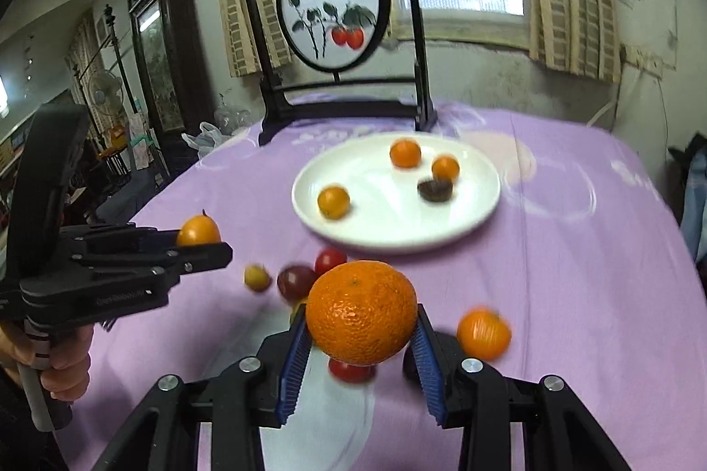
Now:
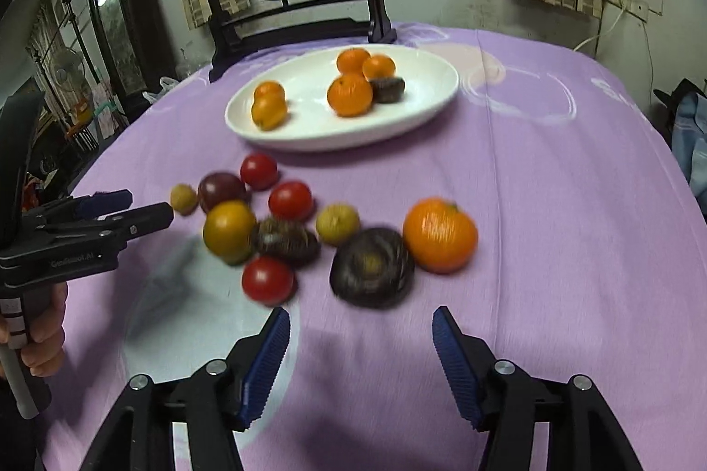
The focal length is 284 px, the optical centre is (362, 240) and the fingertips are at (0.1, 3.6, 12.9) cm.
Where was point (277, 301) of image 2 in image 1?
[356, 381]
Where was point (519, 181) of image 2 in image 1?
[544, 282]
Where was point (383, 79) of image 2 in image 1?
[435, 181]
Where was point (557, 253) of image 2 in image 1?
[569, 342]
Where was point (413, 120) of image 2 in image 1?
[463, 229]
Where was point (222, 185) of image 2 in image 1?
[301, 277]
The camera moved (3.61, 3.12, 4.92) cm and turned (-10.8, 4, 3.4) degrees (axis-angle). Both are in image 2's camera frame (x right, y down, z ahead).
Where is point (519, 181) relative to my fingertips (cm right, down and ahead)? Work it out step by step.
Match in image 1: (544, 282)
Lens distortion: too large to triangulate
Depth by eye ≈ 18.7 cm
Right of the camera ≈ 11.8 cm
Down from the camera ≈ -4.4 cm
Offset = (right, down, depth) − fingertips = (11.8, -4.4, 18.7) − (0.1, 3.6, 12.9) = (11.7, -8.0, 5.8) cm
Would the fingertips close on that exact spot? no
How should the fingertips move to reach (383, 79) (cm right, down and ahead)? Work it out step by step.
Match in image 1: (435, 181)
Lens distortion: too large to triangulate
Depth by eye ≈ 25.5 cm
Right of the camera ≈ 2.2 cm
Down from the camera ≈ -16.2 cm
Offset = (right, down, depth) − fingertips = (2.2, -16.2, 25.5) − (0.1, 3.6, 12.9) = (2.1, -19.8, 12.6) cm
Would the fingertips close on that exact spot? no
